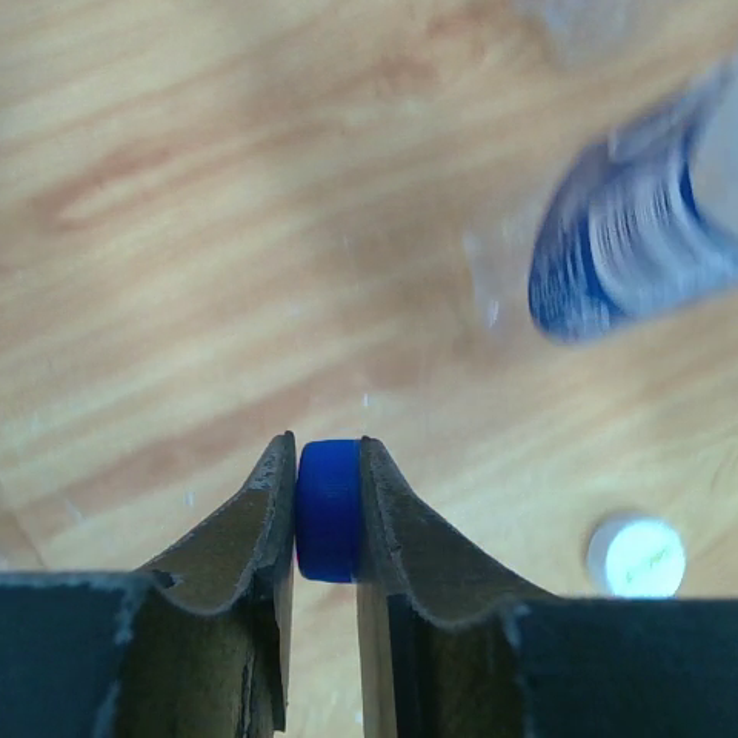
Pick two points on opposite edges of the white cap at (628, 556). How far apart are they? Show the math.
Actual size ~ 3.2 cm
Opposite edges: (588, 556), (684, 556)
Size in pixels = 684 - 588 = 96 px
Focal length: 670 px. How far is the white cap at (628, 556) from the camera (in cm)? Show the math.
Depth = focal length * actual size / size in pixels = 670 * 3.2 / 96 = 22.3 cm
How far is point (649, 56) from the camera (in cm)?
25.7
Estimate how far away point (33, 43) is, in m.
0.232
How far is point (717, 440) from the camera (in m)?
0.245
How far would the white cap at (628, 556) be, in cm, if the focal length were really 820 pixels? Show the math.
Depth = focal length * actual size / size in pixels = 820 * 3.2 / 96 = 27.3 cm
